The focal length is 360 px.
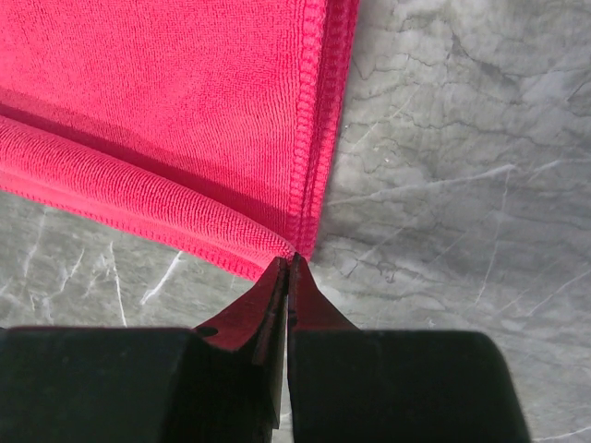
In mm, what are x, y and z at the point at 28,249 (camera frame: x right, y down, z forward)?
(-186, 20, 243)

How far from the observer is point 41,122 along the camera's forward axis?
17.0cm

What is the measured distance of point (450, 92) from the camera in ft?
0.427

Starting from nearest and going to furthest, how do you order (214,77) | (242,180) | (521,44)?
(521,44) → (214,77) → (242,180)

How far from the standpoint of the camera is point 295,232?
6.51 inches

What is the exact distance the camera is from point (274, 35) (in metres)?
0.127

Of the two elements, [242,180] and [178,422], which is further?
[242,180]

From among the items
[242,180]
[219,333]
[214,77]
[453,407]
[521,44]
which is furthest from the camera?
[242,180]

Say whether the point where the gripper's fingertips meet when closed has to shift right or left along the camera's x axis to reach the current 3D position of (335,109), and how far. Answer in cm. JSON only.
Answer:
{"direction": "right", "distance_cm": 1.8}

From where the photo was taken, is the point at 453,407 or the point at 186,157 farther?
the point at 186,157

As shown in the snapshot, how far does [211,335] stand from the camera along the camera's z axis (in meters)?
0.071

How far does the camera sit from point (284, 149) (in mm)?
148

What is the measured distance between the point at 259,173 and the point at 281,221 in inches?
0.96

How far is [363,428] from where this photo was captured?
0.029 m

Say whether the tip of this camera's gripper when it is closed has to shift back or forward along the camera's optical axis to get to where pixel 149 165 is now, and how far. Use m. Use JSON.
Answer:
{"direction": "forward", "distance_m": 0.019}

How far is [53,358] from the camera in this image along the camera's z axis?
3.2cm

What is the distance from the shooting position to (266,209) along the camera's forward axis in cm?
16.5

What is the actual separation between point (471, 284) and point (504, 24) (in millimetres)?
107

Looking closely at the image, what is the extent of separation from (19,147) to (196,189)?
0.250ft

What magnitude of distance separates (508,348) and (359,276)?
3.24 inches

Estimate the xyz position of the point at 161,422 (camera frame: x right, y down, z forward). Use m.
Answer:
(-0.011, 0.016, 0.029)

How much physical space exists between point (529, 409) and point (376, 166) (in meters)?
0.162

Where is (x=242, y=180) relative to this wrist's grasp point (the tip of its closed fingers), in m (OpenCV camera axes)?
(-0.021, -0.036, 0.011)

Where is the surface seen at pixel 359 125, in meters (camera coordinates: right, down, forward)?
(0.023, -0.037, 0.144)

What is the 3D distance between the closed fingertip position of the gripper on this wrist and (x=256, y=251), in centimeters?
1.6

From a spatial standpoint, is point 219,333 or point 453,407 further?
point 219,333

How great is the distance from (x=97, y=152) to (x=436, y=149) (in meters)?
0.144
